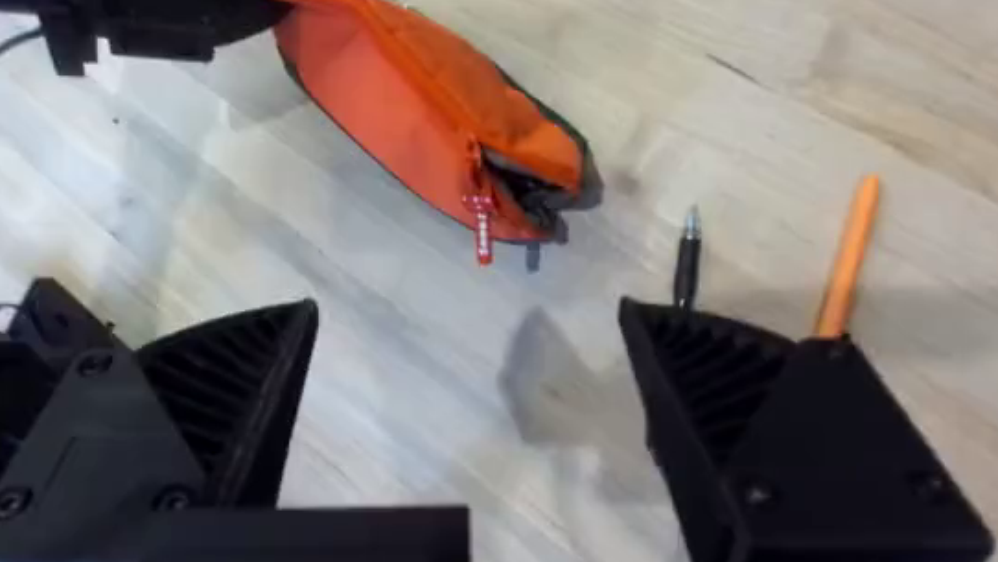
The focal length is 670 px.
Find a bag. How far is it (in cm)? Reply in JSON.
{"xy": [474, 144], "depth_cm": 32.6}
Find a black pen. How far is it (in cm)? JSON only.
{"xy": [685, 277], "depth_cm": 36.8}
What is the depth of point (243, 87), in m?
0.484
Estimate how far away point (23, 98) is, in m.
0.556
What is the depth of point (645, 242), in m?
0.385
